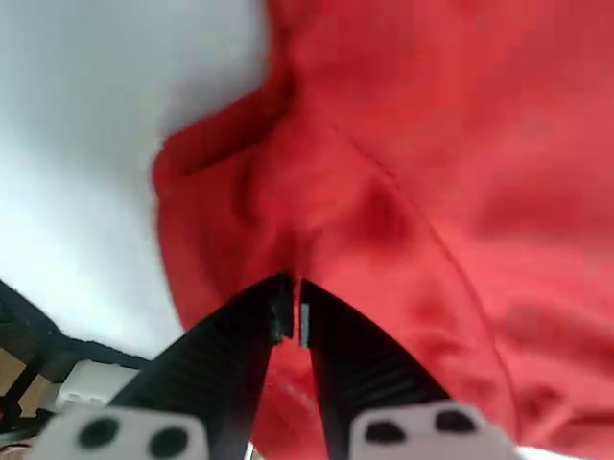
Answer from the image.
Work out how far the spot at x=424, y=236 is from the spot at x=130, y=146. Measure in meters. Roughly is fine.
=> 0.09 meters
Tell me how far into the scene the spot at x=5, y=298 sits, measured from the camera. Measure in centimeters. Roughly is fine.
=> 18 centimeters
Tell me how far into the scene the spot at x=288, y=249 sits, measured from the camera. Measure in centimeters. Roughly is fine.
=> 14 centimeters
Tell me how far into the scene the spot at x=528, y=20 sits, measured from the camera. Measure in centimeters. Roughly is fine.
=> 9 centimeters
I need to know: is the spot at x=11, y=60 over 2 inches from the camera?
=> yes
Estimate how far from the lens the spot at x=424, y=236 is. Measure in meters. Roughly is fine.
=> 0.12 meters
